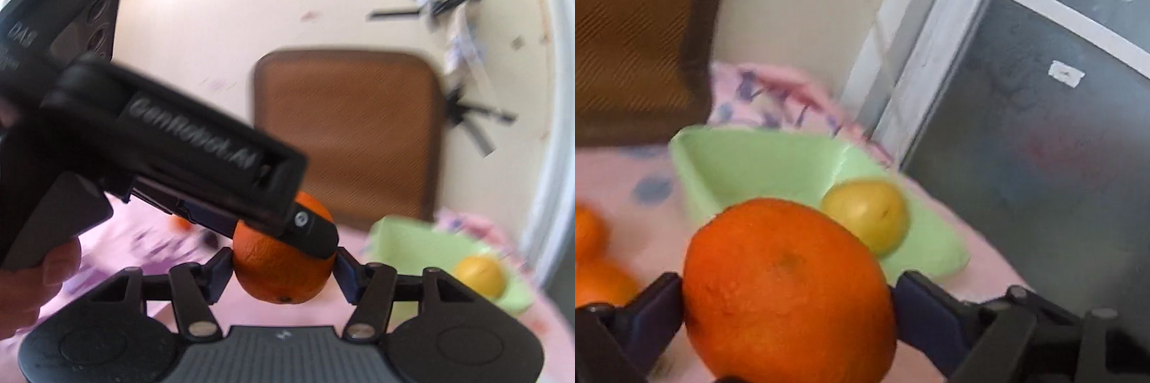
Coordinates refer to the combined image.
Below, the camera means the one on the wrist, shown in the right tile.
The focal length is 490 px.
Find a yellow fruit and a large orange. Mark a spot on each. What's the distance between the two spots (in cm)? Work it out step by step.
Yellow fruit: at (866, 214), depth ≈ 32.0 cm
Large orange: at (790, 301), depth ≈ 10.7 cm
Gap in the image plane ≈ 4.6 cm
Depth gap = 32.0 - 10.7 = 21.3 cm
Distance = sqrt(gap in the image plane^2 + depth gap^2) = sqrt(4.6^2 + 21.3^2) = 21.8 cm
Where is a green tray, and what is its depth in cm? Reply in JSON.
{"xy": [760, 170], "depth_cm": 37.9}
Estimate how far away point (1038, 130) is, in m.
0.494
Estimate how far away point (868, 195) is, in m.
0.326
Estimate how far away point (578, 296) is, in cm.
20.5
